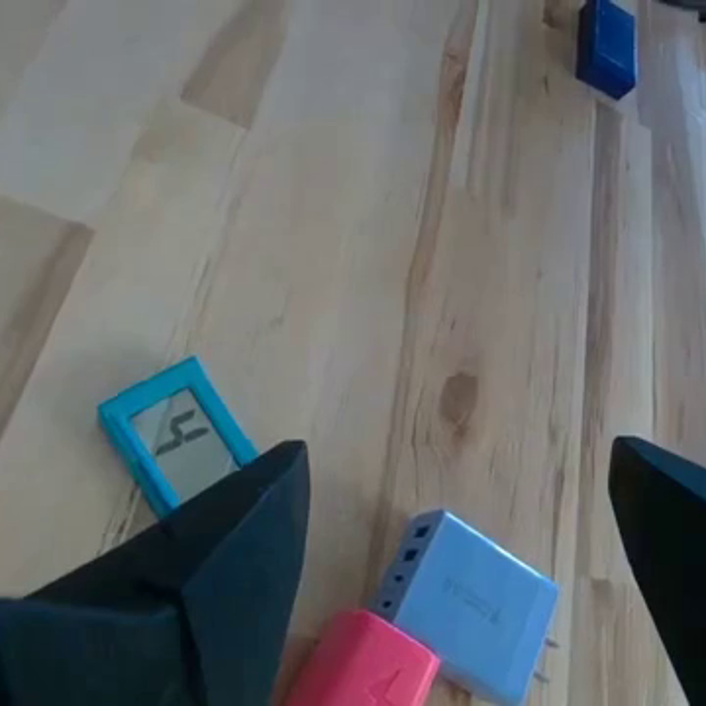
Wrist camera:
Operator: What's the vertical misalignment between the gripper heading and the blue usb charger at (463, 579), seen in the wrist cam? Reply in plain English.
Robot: Estimate: 9.4 centimeters down.
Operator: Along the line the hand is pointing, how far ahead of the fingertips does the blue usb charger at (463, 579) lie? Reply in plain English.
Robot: Roughly 8.1 centimeters ahead of the tips.
